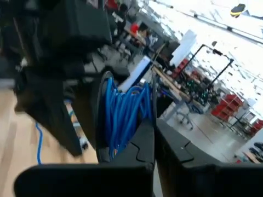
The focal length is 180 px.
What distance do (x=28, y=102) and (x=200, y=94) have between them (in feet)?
12.380

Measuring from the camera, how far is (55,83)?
0.557ft

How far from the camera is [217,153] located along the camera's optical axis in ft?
13.330

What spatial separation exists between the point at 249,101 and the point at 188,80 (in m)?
2.269

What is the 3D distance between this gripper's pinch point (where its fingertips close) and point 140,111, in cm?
1.2

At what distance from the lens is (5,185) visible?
0.978 ft

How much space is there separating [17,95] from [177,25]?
532.2 centimetres

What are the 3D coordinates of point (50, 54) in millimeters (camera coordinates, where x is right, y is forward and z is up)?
(-80, 176, 44)

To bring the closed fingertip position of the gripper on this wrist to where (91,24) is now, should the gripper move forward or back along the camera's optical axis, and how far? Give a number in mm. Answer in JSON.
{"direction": "forward", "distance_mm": 54}

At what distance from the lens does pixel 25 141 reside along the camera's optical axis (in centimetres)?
38.9

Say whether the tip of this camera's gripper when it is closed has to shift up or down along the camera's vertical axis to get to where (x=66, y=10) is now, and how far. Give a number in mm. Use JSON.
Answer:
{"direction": "up", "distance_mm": 94}

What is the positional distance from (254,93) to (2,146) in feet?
18.262

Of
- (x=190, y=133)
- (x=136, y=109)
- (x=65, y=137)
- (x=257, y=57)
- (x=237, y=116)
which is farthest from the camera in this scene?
(x=237, y=116)

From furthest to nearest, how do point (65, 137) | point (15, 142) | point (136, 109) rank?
point (15, 142) > point (65, 137) > point (136, 109)

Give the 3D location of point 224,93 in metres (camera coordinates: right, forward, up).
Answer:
(2.597, 4.856, 0.131)

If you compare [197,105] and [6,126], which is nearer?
[6,126]

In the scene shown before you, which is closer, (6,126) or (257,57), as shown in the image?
(6,126)

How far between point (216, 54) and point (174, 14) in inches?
75.96

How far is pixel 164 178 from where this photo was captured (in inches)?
3.03

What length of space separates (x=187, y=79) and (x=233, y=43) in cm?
191.4

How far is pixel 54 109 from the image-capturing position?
166 millimetres

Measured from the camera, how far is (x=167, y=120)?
3594mm

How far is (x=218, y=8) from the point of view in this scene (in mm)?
4117

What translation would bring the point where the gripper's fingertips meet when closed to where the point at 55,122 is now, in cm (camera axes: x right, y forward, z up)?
(-8.5, 6.0, -0.5)

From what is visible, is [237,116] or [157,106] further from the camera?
[237,116]

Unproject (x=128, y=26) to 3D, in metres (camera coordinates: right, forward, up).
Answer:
(-0.075, 4.653, 1.907)

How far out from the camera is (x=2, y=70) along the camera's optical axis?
0.469 feet
